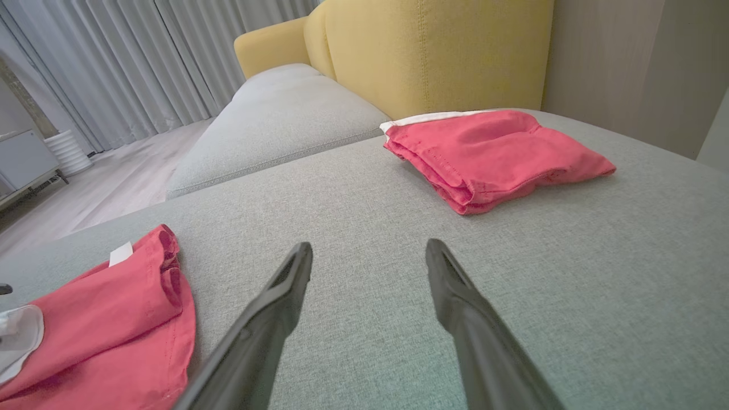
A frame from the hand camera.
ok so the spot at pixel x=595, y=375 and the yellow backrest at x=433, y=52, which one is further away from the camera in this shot the yellow backrest at x=433, y=52
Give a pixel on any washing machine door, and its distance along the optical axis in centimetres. I don't see any washing machine door in this image.
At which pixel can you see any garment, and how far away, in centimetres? x=114, y=319, 19 centimeters
